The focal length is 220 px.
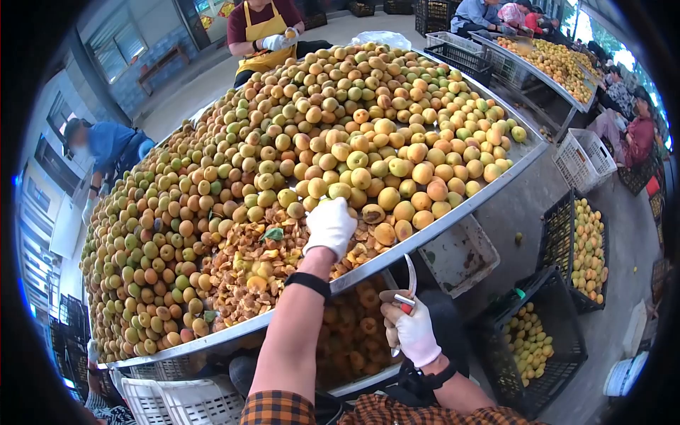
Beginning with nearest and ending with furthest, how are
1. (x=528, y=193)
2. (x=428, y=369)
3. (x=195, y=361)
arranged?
1. (x=428, y=369)
2. (x=195, y=361)
3. (x=528, y=193)

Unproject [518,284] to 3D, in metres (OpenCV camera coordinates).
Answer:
(0.689, 0.293, 0.640)

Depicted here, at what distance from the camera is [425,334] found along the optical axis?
0.925 ft

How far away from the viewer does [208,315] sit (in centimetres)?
40.5

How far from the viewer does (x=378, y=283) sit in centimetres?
58.5

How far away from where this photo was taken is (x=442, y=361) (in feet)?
0.85

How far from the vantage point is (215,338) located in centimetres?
34.6

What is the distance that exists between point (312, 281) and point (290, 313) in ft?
0.20

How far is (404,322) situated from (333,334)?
0.29m

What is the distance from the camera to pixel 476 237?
768mm

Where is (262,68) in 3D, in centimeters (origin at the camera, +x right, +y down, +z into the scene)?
(-47.9, -79.6, 94.1)

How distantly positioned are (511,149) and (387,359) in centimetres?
73.1

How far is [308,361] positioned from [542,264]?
1.03 meters

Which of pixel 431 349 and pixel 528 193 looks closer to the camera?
pixel 431 349

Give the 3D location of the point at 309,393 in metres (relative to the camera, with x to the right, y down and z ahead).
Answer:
(-0.042, 0.194, 0.169)

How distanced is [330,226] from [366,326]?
1.066 feet

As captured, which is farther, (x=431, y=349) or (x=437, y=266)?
(x=437, y=266)

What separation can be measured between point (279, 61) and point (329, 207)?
3.428ft

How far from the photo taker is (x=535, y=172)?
0.88 meters

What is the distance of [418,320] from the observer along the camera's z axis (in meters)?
0.29

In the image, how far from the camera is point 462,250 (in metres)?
0.79

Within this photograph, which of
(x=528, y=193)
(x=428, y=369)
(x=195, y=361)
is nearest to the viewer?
(x=428, y=369)
